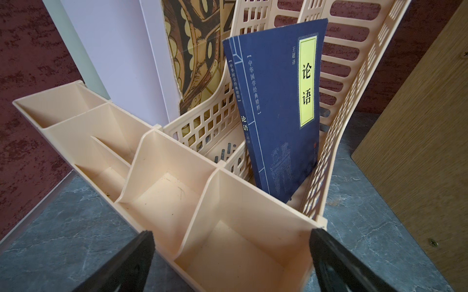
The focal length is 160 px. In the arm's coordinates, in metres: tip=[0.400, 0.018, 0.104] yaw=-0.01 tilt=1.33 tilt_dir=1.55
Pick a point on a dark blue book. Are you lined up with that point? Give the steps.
Dark blue book: pixel (273, 58)
Going straight down, the gripper lands at: (226, 279)
Error right in the image ≈ 0.035 m
Error up in the image ≈ 0.127 m
Image right, in the arm's axes = (cos(yaw), sin(yaw)) = (cos(-0.01), sin(-0.01)) = (1.000, -0.010)
Image up, in the arm's axes = (-sin(yaw), cos(yaw)) = (0.010, 1.000)
Move = error right × image right + error up × image up = 0.035 × (1.000, -0.010) + 0.127 × (0.010, 1.000) = (0.036, 0.127) m
Target = tip + move = (0.400, 0.018) + (0.036, 0.127) = (0.436, 0.145) m
Distance to move = √(0.036² + 0.127²) = 0.132 m
Lined up (within 0.02 m)? 0.132 ≥ 0.02, so no
